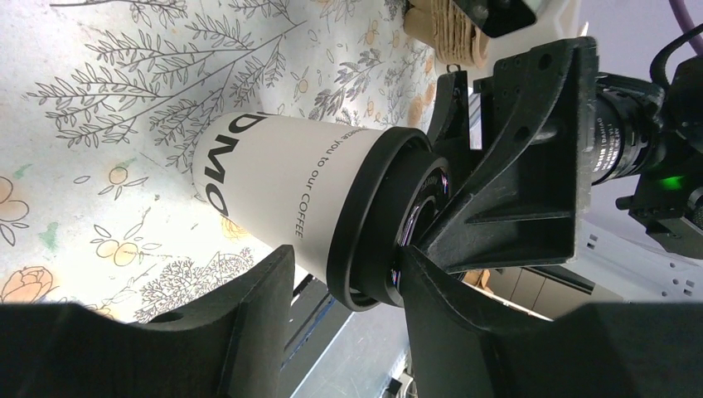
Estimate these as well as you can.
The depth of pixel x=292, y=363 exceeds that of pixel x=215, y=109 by 0.160m.
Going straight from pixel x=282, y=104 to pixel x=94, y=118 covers 0.113m.
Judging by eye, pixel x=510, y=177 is 0.169m from the camera.
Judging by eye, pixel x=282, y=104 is 0.240m from the camera.
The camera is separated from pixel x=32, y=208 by 0.142m.
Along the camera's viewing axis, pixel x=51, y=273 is 0.155m out.
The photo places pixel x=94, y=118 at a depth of 0.149m.
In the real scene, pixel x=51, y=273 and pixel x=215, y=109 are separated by 0.108m, point to point.
